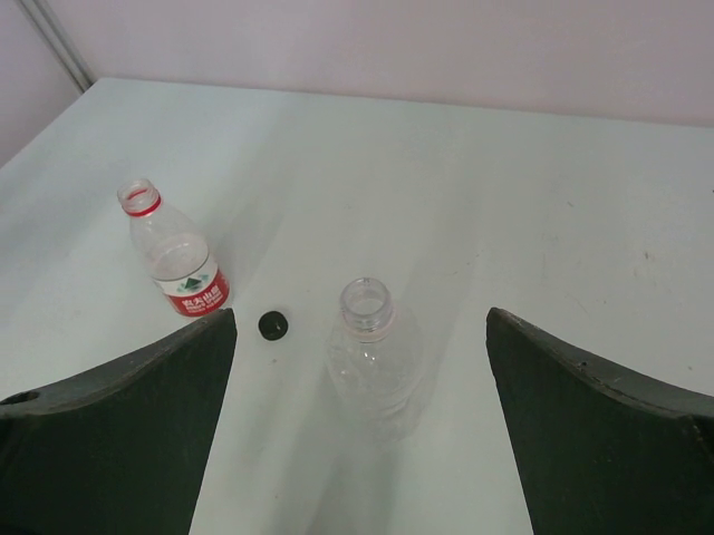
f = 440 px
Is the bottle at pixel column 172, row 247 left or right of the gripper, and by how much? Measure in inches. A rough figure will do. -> Just about 7 in to the left.
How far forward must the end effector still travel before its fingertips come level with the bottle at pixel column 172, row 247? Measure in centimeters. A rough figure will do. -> Roughly 18 cm ahead of the tips.
